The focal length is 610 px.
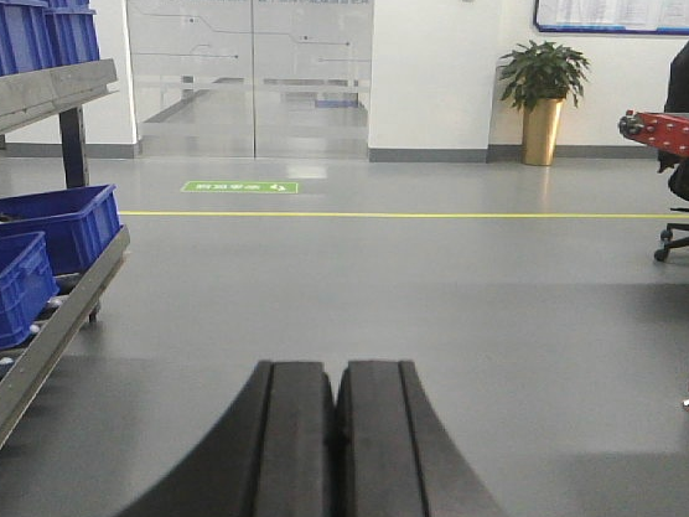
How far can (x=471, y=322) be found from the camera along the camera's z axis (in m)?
2.196

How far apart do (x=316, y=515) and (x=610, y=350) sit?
7.105 ft

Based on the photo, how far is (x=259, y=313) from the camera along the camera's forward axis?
221.6 centimetres

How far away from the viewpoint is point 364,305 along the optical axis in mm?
2300

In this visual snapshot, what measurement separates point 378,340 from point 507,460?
0.630 m

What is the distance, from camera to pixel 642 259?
111.12 inches

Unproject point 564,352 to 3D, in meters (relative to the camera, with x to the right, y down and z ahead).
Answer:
(0.710, 0.302, 2.022)

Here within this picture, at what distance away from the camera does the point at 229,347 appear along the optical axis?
1.978 meters

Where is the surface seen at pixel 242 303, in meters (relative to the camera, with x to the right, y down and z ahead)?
(-0.379, 0.168, 2.291)

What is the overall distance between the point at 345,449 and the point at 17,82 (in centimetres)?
131.7

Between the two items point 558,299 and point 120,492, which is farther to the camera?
point 558,299

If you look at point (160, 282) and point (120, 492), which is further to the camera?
point (160, 282)

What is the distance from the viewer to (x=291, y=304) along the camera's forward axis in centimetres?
229.1

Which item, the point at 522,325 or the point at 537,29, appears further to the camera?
the point at 537,29

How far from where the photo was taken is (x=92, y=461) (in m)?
1.476

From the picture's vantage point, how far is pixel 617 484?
1.476 meters

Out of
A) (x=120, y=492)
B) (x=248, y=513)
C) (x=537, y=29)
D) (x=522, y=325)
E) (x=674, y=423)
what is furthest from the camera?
(x=537, y=29)

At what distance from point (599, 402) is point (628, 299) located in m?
0.790

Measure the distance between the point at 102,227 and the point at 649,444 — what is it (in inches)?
62.44

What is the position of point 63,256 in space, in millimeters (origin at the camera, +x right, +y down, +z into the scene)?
(-753, -6, 1635)

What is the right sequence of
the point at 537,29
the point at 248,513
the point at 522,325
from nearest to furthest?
the point at 248,513, the point at 522,325, the point at 537,29

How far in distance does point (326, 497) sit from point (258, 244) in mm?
2827

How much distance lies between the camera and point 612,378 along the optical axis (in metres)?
1.891
